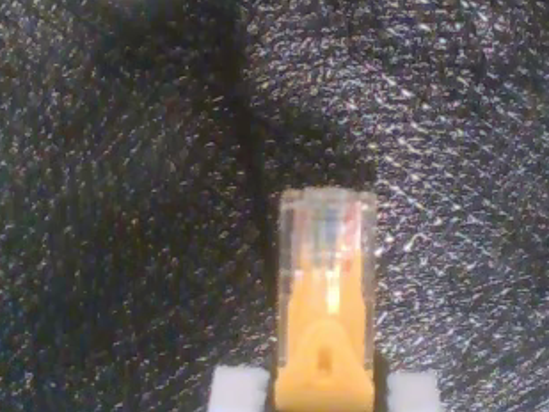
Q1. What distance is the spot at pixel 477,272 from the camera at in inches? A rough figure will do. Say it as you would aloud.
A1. Eighteen inches

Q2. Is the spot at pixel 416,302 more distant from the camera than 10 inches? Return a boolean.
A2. True

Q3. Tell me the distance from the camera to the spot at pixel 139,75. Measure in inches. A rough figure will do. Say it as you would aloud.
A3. Eighteen inches

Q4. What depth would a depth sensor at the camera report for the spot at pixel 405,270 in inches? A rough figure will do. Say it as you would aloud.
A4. Eighteen inches

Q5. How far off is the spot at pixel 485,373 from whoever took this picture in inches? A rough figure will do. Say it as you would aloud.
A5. Eighteen inches

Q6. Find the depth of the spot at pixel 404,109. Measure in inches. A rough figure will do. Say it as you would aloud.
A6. Eighteen inches

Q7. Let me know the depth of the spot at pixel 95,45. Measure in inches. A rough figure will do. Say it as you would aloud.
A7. Eighteen inches

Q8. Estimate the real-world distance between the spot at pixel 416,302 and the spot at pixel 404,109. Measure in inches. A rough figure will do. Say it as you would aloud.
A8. Three inches

